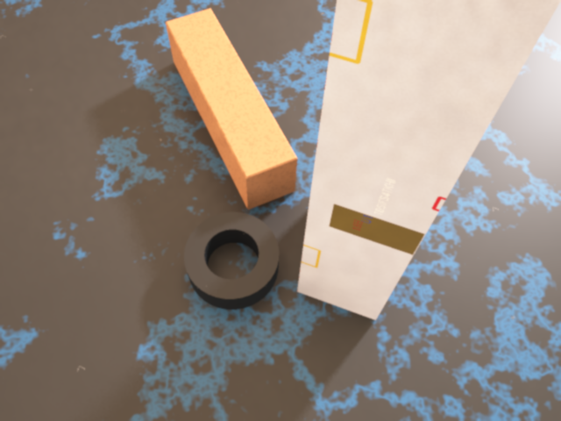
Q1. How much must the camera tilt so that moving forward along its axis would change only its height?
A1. 29°

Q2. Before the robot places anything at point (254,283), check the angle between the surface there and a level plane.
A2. 0°

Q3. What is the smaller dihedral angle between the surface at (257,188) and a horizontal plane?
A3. 90°

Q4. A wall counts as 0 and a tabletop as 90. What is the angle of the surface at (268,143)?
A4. 90°

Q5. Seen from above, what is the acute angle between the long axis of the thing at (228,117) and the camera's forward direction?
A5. 27°

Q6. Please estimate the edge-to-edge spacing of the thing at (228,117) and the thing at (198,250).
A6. 1.2 cm

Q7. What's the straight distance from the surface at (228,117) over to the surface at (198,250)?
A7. 8.5 cm

